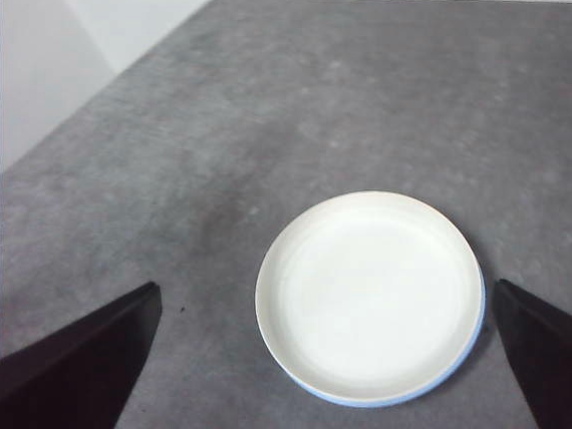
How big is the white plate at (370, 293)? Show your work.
Physical size ≈ 20.3 cm
Edge pixels: (269, 349), (470, 249)
Size in the image = √((470 - 269)² + (349 - 249)²) = 225 px
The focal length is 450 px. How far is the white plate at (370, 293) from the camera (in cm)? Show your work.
Depth = focal length · physical size / size in the image = 450 · 20.3 / 225 = 40.6 cm
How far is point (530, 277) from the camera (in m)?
0.408
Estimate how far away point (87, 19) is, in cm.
126.2
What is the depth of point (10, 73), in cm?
113.7
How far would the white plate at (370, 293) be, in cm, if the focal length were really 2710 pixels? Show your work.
Depth = focal length · physical size / size in the image = 2710 · 20.3 / 225 = 244.5 cm
